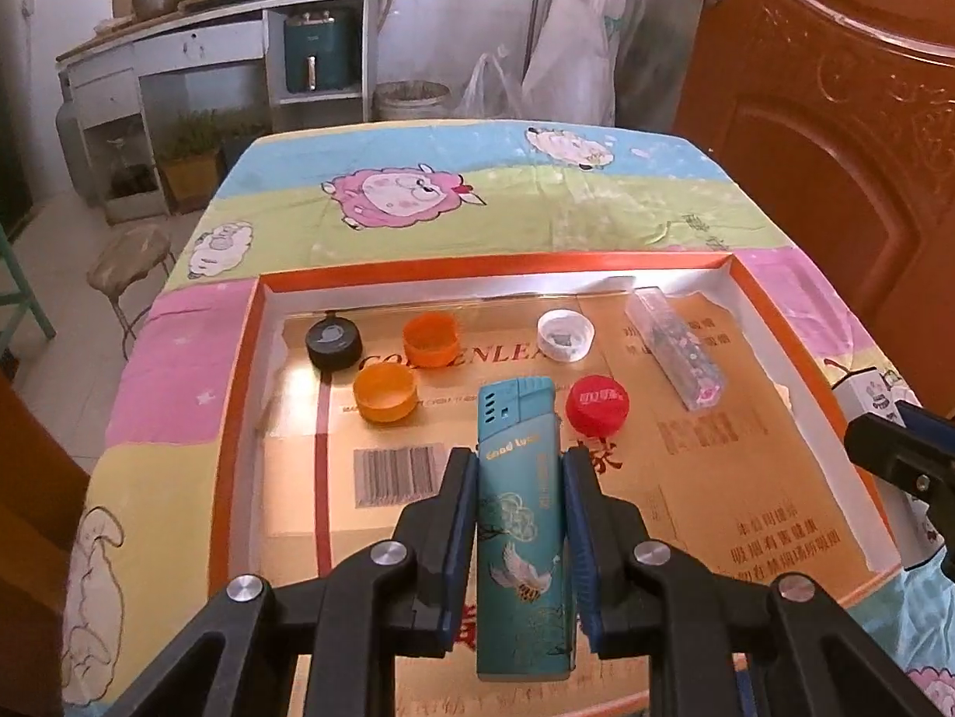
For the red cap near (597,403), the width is 3.0 cm.
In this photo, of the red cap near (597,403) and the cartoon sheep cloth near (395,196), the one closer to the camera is the red cap.
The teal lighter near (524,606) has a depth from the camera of 9.7 cm.
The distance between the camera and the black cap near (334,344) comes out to 23.0 cm.
